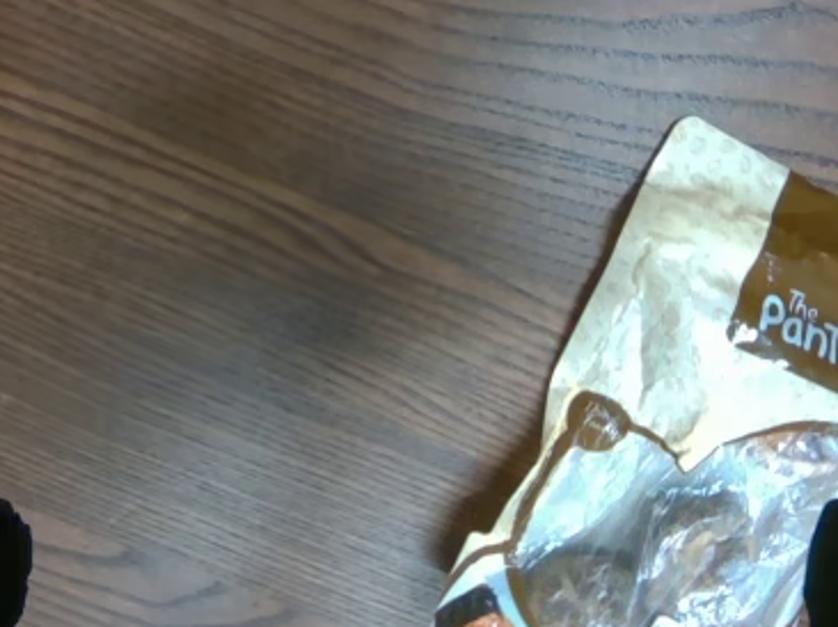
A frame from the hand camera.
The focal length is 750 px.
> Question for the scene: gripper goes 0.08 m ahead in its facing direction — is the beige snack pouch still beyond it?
yep
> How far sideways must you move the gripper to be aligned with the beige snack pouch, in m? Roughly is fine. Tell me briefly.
Around 0.13 m to the right.
